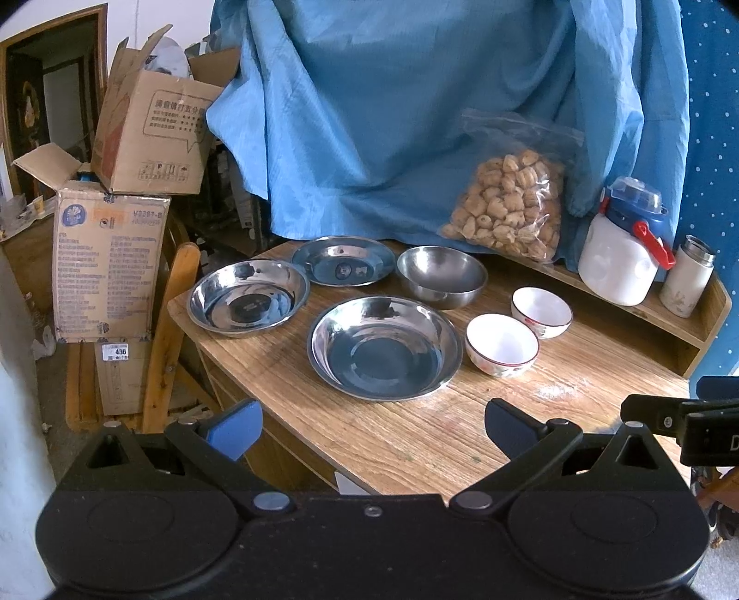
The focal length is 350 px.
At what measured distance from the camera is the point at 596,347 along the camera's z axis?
1.346 feet

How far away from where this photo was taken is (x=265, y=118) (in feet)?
1.498

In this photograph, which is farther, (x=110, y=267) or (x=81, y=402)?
(x=81, y=402)

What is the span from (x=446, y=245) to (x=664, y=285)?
0.354 m

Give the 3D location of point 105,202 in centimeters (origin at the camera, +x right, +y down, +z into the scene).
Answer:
(-42.0, -18.4, 39.8)

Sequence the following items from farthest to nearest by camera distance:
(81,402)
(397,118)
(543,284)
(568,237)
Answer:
(81,402), (543,284), (397,118), (568,237)

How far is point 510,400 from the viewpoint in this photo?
13.40 inches

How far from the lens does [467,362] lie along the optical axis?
1.263ft

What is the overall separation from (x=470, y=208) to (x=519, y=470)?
43.5 centimetres

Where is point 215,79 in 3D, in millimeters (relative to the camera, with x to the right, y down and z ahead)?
(-288, -441, 469)

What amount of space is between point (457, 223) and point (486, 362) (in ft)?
0.715

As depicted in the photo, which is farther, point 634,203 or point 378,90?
point 378,90

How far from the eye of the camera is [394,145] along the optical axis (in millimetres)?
517

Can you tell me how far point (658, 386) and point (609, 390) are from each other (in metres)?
0.099

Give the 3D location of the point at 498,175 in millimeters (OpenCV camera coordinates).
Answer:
(168, -194, 415)

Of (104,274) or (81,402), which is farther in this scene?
(81,402)

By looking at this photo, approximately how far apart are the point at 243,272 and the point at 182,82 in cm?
32.4

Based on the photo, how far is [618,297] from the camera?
0.364 meters

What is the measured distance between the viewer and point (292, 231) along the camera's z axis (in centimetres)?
58.5

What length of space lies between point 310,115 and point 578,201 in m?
0.428

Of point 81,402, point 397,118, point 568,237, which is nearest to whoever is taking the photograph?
point 568,237

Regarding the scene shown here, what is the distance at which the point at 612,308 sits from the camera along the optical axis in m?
0.484

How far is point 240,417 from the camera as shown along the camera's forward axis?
117 mm
